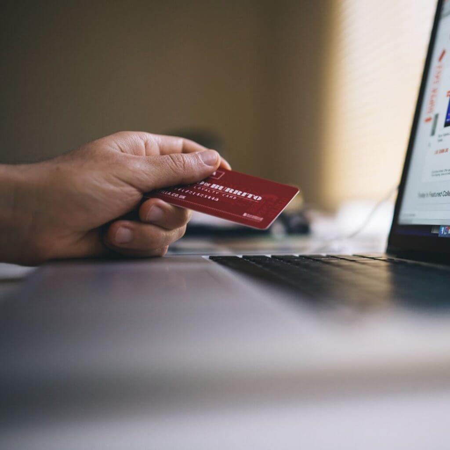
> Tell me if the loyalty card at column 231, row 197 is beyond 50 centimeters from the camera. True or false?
false
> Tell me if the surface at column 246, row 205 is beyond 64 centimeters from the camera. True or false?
false
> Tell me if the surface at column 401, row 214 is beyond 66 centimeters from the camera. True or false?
false
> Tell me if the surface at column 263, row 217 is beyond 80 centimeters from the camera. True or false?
false
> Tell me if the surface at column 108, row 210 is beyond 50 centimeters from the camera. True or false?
false
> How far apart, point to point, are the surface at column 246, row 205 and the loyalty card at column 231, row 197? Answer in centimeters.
Estimated: 1.0 centimeters.
